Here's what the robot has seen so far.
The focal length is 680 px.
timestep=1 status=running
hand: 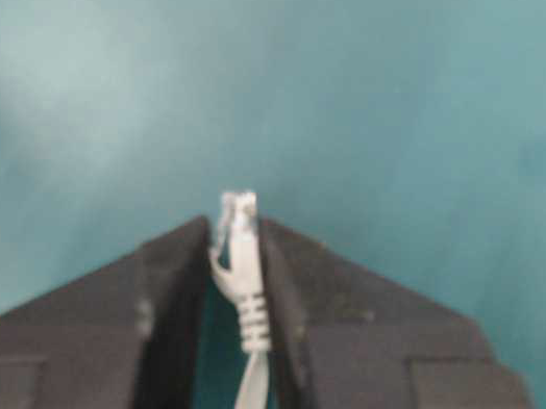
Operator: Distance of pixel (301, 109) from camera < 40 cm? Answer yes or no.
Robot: yes
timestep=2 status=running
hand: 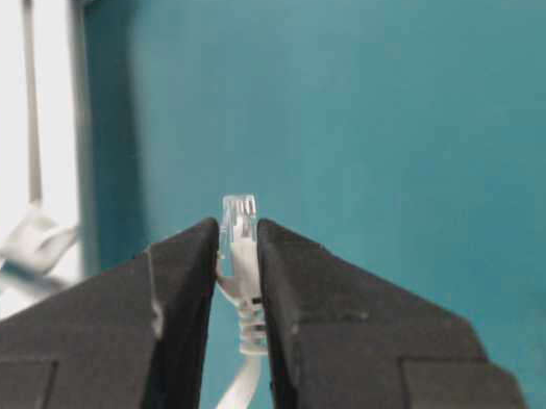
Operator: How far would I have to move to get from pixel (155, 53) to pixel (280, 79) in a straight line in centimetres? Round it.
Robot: The vector from pixel (155, 53) to pixel (280, 79) has a length of 5 cm.
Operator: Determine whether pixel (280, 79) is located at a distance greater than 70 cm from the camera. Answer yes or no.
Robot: no
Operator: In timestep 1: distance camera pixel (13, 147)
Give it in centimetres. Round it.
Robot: Looking through the camera, pixel (13, 147) is about 17 cm away.
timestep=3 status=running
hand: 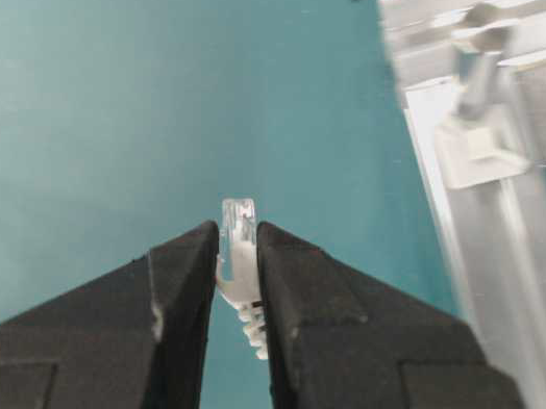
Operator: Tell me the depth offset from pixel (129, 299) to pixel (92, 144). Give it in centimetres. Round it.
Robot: Pixel (92, 144) is farther from the camera than pixel (129, 299) by 15 cm.
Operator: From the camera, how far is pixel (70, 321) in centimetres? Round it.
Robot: In camera coordinates, pixel (70, 321) has a depth of 8 cm.
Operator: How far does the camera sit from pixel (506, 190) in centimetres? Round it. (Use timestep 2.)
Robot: Measured from the camera, pixel (506, 190) is 27 cm away.
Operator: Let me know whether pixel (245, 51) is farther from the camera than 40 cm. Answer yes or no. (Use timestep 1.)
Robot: no
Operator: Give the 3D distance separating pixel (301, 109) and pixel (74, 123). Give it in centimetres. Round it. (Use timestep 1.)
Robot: The actual distance between pixel (301, 109) and pixel (74, 123) is close to 6 cm.
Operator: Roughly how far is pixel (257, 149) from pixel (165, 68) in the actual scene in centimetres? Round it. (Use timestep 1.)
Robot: As the crow flies, pixel (257, 149) to pixel (165, 68) is 3 cm.
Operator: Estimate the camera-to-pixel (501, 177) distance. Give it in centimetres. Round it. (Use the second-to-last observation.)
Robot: Pixel (501, 177) sits 28 cm from the camera.
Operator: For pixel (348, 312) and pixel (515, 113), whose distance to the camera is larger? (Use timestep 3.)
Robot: Comparing pixel (515, 113) and pixel (348, 312), the more distant object is pixel (515, 113).
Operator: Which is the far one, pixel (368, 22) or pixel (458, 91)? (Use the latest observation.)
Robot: Of pixel (368, 22) and pixel (458, 91), the more remote from the camera is pixel (368, 22).
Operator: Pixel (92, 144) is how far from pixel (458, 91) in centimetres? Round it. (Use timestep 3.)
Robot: The vector from pixel (458, 91) to pixel (92, 144) has a length of 13 cm.
